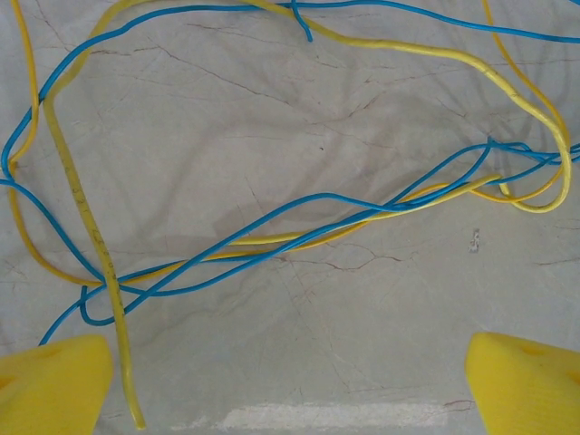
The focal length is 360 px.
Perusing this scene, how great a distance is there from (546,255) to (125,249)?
189 mm

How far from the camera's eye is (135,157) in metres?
0.14

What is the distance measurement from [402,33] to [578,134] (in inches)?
4.02

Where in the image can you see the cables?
[399, 45]

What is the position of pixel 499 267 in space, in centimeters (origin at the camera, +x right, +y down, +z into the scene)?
(9.9, 2.3, 16.3)

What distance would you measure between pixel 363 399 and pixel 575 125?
168 millimetres

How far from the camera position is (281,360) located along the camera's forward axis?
0.472 ft

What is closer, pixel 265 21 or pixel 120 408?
pixel 120 408

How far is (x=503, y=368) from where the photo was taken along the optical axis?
0.08 metres

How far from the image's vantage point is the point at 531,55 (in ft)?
0.58

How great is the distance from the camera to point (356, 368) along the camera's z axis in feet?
0.49

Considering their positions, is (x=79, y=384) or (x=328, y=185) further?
(x=328, y=185)

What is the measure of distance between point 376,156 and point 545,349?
0.327 ft

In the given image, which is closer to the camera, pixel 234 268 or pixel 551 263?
pixel 234 268

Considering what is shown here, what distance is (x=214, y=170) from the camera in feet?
0.48

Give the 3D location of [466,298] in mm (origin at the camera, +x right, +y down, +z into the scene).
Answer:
(81, 36, 159)

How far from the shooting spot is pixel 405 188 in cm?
15.9

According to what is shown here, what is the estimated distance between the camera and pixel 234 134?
0.490 ft
